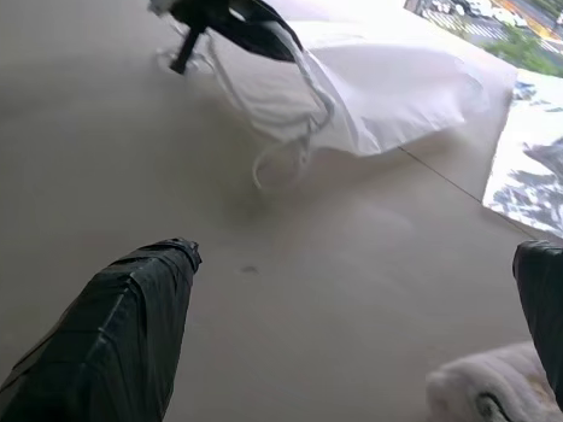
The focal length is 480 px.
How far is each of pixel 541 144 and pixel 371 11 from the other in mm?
344

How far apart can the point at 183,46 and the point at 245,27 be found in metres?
0.046

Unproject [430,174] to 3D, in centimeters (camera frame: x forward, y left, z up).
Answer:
(36.2, -11.2, 2.8)

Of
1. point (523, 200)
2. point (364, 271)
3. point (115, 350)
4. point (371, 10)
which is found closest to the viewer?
point (115, 350)

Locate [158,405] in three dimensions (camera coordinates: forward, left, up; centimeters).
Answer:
(7.9, 2.0, -3.2)

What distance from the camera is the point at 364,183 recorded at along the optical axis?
33.2 cm

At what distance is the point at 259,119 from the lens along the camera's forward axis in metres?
0.352

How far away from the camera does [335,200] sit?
0.309 metres

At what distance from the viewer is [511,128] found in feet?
1.478

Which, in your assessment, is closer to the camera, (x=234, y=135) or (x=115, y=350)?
(x=115, y=350)

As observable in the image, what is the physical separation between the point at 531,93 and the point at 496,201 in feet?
0.786

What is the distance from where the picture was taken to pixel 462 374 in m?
0.185

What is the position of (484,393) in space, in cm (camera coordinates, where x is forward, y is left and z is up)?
(17.5, -7.4, -6.7)

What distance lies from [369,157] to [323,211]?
0.280 feet

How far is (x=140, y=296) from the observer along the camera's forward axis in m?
0.074

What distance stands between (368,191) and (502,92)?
28.6 cm

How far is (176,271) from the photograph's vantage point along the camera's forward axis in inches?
3.67

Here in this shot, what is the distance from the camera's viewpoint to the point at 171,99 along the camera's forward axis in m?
0.350

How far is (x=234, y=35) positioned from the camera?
342 mm

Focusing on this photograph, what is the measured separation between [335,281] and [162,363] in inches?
6.98

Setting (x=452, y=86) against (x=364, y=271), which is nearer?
(x=364, y=271)

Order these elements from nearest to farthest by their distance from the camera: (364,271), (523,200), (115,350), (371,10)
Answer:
(115,350) → (364,271) → (523,200) → (371,10)

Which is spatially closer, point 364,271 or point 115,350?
point 115,350
